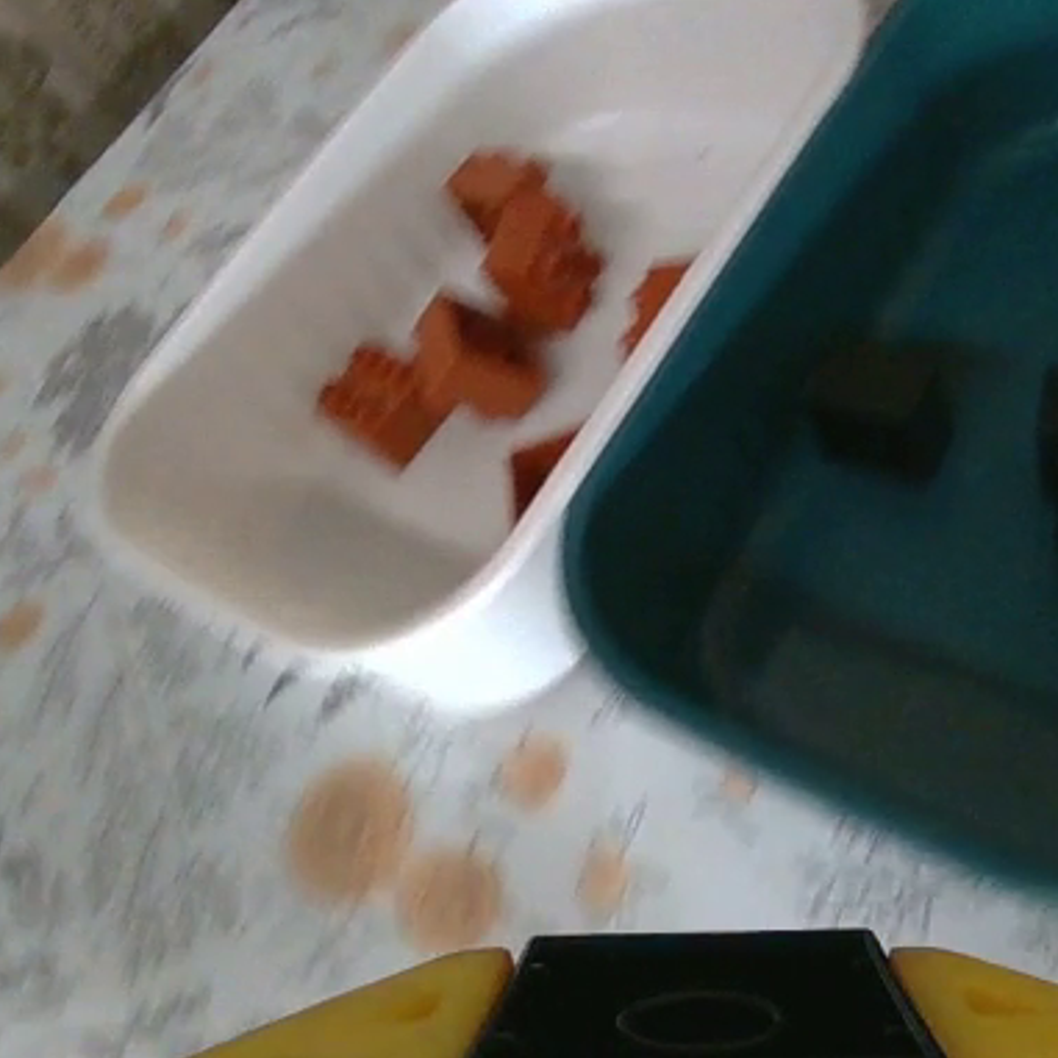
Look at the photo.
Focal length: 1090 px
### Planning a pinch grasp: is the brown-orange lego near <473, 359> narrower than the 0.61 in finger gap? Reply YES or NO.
NO

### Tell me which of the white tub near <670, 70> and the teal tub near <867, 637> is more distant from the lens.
Farther: the white tub

